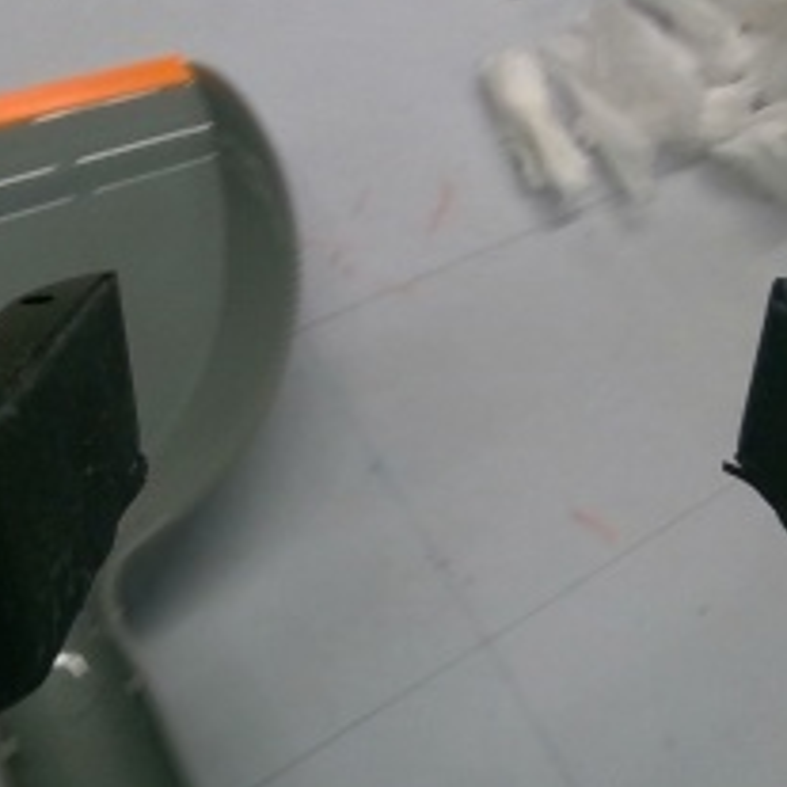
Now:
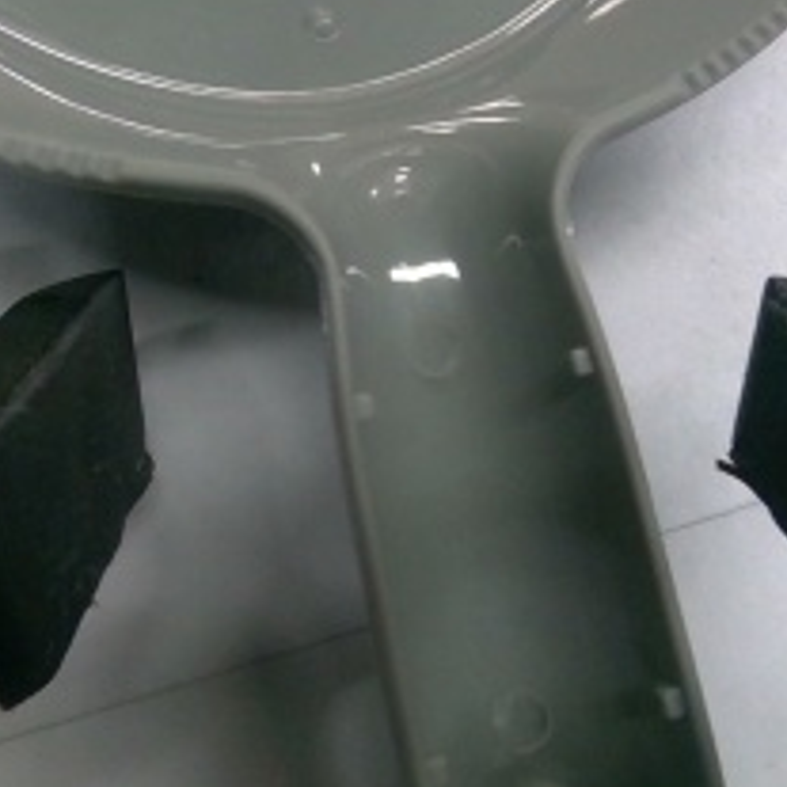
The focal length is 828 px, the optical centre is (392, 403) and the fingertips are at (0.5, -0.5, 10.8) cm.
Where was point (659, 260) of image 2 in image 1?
[257, 577]
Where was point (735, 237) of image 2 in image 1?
[309, 550]
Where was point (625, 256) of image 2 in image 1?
[233, 580]
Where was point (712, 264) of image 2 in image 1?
[296, 572]
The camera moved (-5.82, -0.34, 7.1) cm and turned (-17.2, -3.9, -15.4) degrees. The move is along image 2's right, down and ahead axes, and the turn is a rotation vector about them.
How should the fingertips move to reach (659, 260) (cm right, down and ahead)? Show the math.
Same point in image 1: (257, 577)
Lens distortion: small
With the camera's turn undone = (257, 577) rotated by (17.2, 3.9, 15.4) degrees = (308, 294)
Parallax in x = 308 - 659 = -351 px
Pixels from centre = 308 - 392 = -84 px
Depth = (focal length * move right - pixels from centre * move ahead) / parallax = (828 * (-5.82) - (-84) * 7.1) / (-351) = (-4818.96 - (-596.4)) / (-351) = -4222.56 / (-351) = 12.0 cm
Right of the camera = (x - centre x) * depth / focal length = (659 - 392) * 12.0 / 828 = 3.9 cm
Down from the camera = (y - centre y) * depth / focal length = (260 - 403) * 12.0 / 828 = -2.1 cm
From the fingertips = (right, down, depth) - fingertips = (3.9, -2.1, 12.0) - (0.5, -0.5, 10.8) = (3.4, -1.6, 1.2) cm
Between the fingers? no
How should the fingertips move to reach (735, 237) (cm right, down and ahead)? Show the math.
Same point in image 1: (309, 550)
Lens distortion: small
With the camera's turn undone = (309, 550) rotated by (17.2, 3.9, 15.4) degrees = (363, 283)
Parallax in x = 363 - 735 = -372 px
Pixels from centre = 363 - 392 = -29 px
Depth = (focal length * move right - pixels from centre * move ahead) / parallax = (828 * (-5.82) - (-29) * 7.1) / (-372) = (-4818.96 - (-205.9)) / (-372) = -4613.06 / (-372) = 12.4 cm
Right of the camera = (x - centre x) * depth / focal length = (735 - 392) * 12.4 / 828 = 5.1 cm
Down from the camera = (y - centre y) * depth / focal length = (237 - 403) * 12.4 / 828 = -2.5 cm
From the fingertips = (right, down, depth) - fingertips = (5.1, -2.5, 12.4) - (0.5, -0.5, 10.8) = (4.6, -2.0, 1.6) cm
Between the fingers? no
